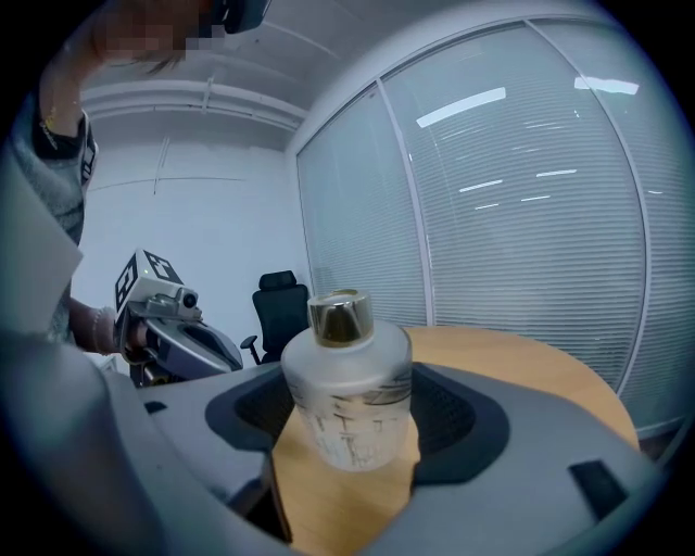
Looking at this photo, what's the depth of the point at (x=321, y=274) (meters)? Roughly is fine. 1.4 meters
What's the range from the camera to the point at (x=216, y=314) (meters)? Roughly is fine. 1.2 meters
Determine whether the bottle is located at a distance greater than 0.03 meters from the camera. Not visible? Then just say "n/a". yes
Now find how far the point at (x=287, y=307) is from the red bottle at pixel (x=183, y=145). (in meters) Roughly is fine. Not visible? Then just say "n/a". n/a
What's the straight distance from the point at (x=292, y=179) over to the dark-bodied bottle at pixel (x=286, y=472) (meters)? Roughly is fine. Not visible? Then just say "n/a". n/a
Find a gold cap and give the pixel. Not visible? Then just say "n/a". (x=339, y=316)
